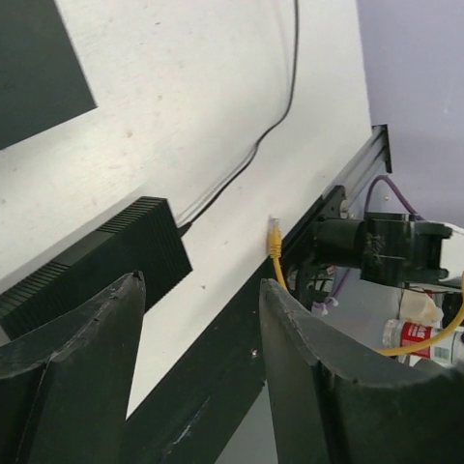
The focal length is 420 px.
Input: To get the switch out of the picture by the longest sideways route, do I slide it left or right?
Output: right
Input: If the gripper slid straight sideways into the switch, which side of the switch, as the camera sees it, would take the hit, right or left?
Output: right
